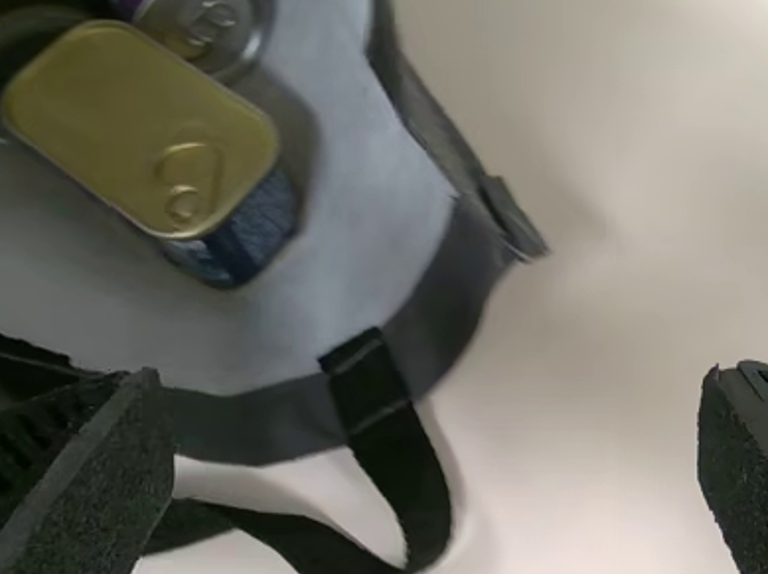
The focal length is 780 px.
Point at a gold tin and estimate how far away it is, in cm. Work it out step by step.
Position in the image: (154, 137)
Edges: (91, 192), (186, 64)
Size in the image = √((186 − 91)² + (192 − 64)²) = 159 px
Physical size ≈ 5.6 cm
Depth = focal length × physical size ÷ size in the image = 780 × 5.6 ÷ 159 = 27.5 cm
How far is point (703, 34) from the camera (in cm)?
32.6
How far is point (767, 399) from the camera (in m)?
0.102
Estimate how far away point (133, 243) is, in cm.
28.7
